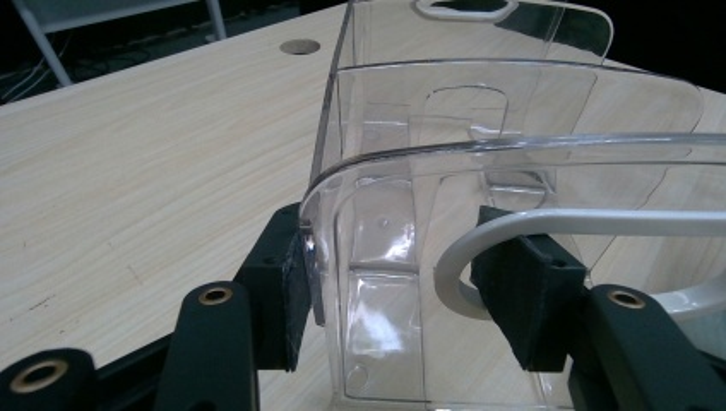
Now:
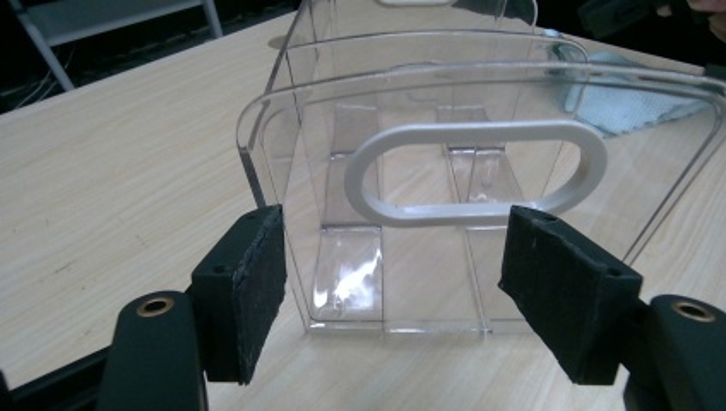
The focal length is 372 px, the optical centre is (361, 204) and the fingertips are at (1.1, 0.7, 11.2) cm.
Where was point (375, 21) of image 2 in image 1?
[413, 34]
